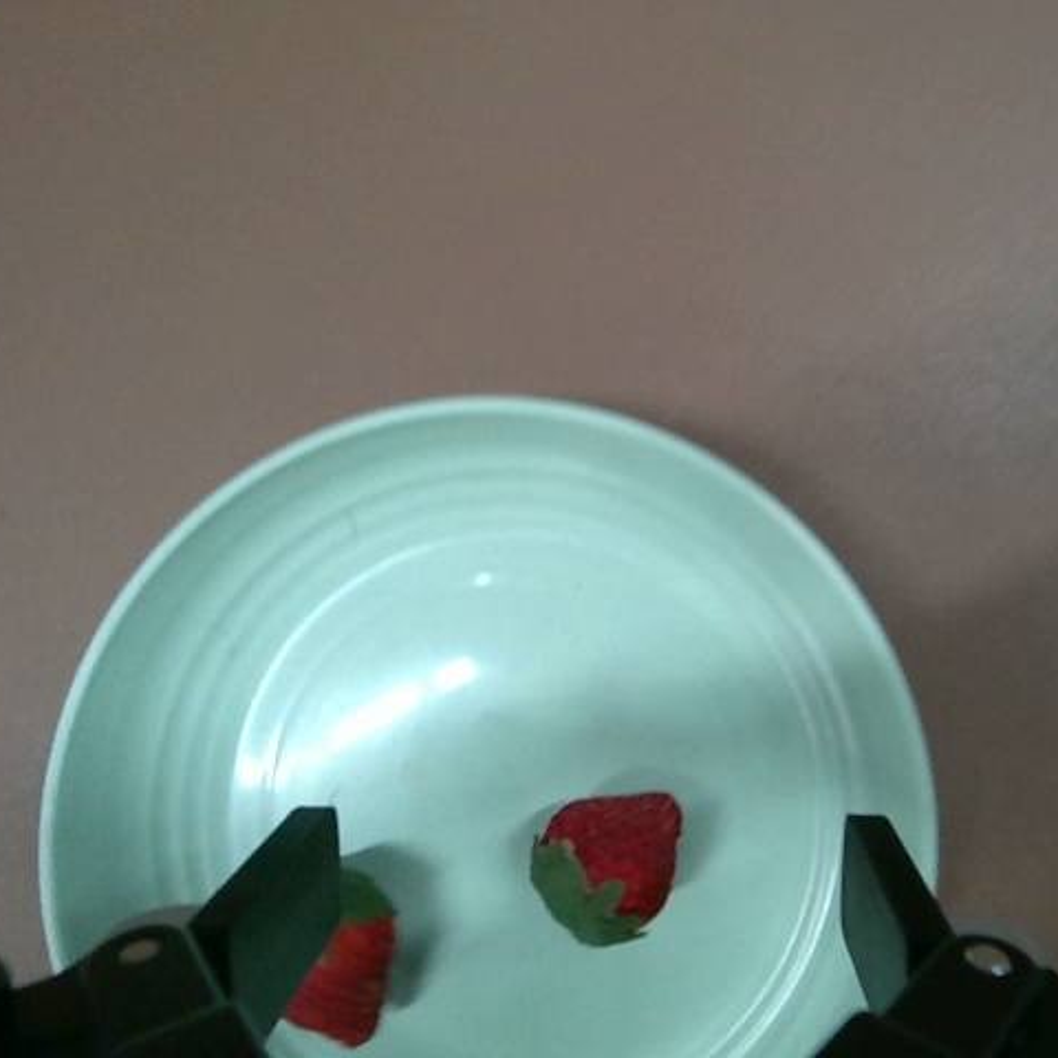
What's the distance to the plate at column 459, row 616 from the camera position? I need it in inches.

Roughly 8.3 in.

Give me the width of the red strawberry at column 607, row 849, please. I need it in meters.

Roughly 0.031 m.

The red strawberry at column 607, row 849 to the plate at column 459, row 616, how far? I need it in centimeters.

Roughly 6.7 cm.

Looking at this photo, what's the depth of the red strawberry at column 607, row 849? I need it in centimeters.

Roughly 18.4 cm.

